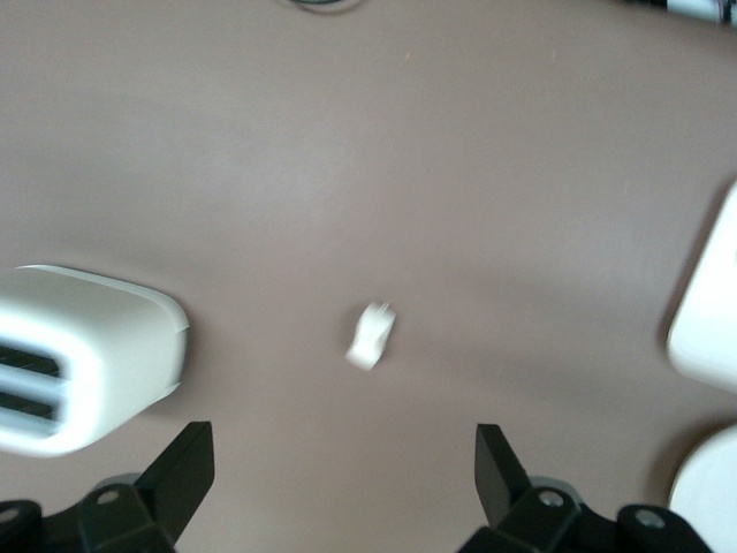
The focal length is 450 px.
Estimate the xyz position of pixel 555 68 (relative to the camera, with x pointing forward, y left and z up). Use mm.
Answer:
(475, -197, 228)

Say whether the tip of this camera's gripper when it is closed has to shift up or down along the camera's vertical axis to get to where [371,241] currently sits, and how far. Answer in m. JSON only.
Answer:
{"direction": "up", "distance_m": 0.108}

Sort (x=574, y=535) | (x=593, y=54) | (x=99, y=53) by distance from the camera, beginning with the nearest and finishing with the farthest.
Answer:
(x=574, y=535) → (x=593, y=54) → (x=99, y=53)

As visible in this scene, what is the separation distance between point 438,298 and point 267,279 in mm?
200

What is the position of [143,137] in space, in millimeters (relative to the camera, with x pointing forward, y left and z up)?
(514, 265, 167)

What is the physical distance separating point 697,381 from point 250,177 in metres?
0.564

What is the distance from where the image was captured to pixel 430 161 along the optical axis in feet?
1.627

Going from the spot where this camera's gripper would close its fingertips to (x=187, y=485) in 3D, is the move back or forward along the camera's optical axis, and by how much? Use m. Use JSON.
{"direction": "back", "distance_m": 0.035}

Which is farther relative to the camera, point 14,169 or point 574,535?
point 14,169

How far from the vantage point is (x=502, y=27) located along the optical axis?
47.3 cm

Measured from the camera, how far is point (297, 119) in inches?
19.66

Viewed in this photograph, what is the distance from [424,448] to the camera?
54.0 centimetres

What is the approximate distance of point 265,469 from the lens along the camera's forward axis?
1.827 ft

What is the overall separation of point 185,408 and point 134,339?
0.154 meters

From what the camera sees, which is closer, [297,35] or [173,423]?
[297,35]

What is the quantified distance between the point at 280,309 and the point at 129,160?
24.7 cm

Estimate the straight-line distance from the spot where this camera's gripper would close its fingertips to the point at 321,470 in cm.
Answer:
42.7

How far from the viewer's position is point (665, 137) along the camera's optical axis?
477mm

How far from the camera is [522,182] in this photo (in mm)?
492

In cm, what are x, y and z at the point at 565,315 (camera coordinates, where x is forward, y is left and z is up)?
(50.8, -22.1, -3.8)

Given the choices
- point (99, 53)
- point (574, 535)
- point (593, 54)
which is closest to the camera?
point (574, 535)

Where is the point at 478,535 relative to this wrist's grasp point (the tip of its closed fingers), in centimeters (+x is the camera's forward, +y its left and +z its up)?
(-7.8, -3.1, 1.3)

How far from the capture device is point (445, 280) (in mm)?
512

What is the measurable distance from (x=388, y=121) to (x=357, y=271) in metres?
0.171

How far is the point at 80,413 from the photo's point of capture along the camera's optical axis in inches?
15.53

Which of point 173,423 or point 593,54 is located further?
point 173,423

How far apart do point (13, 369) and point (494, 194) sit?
50.8 cm
